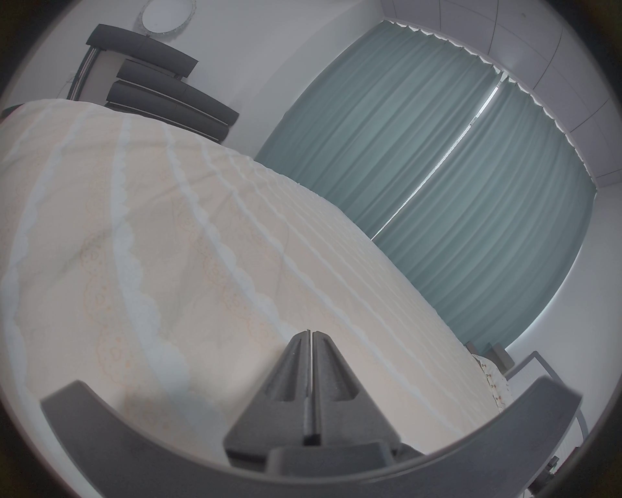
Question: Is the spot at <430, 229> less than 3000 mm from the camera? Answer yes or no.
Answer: Yes.

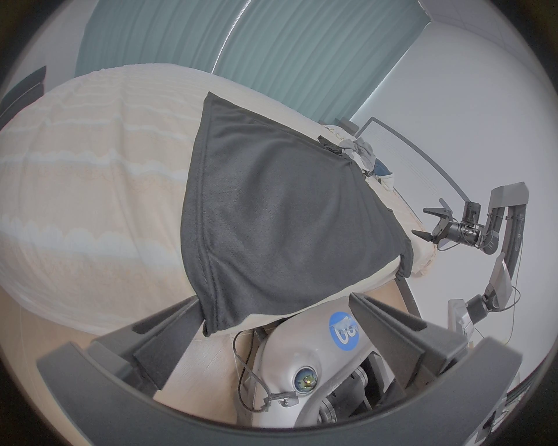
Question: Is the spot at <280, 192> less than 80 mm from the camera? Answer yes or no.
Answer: No.

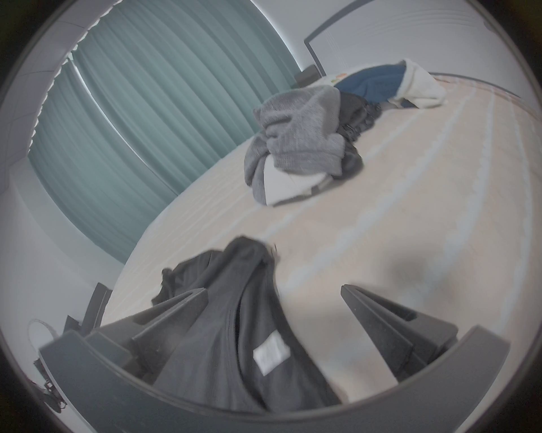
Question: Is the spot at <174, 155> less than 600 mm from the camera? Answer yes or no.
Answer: No.

